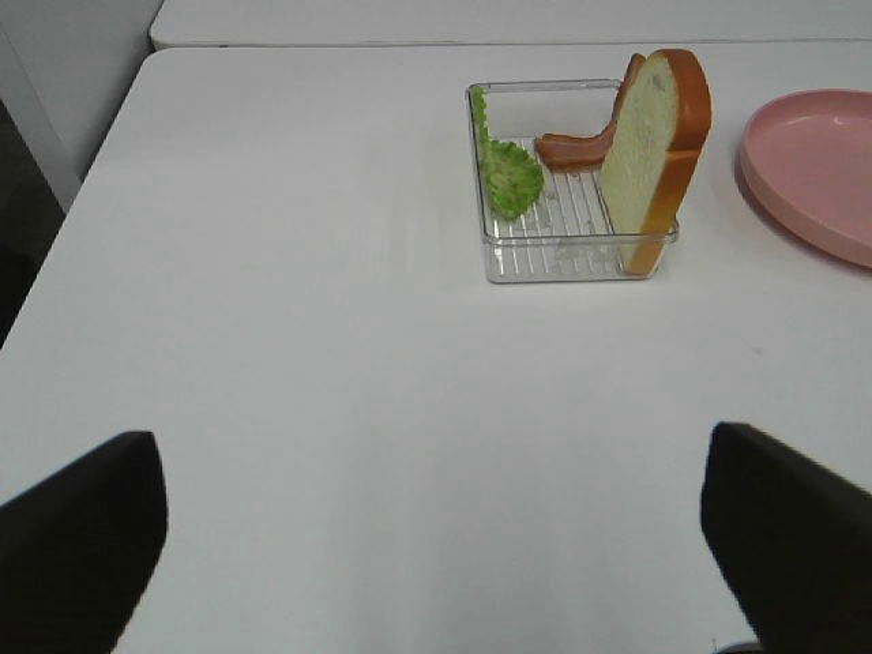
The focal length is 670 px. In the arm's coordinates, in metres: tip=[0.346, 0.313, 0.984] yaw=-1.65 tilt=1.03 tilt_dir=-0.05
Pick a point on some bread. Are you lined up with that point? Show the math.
Bread: at (664, 116)
Where the gripper would land, going straight down: below the image
Error right in the image ≈ 0.141 m
Error up in the image ≈ 0.300 m
Image right, in the arm's axes = (cos(yaw), sin(yaw)) = (cos(-1.65), sin(-1.65)) = (-0.079, -0.997)
Image up, in the arm's axes = (-sin(yaw), cos(yaw)) = (0.997, -0.079)
Move = error right * image right + error up * image up = 0.141 * (-0.079, -0.997) + 0.300 * (0.997, -0.079) = (0.288, -0.164) m
New position = tip + move = (0.346, 0.313) + (0.288, -0.164) = (0.634, 0.149) m
Distance to move = sqrt(0.288^2 + (-0.164)^2) = 0.331 m
Lined up (within 0.02 m)? 0.331 >= 0.02, so no
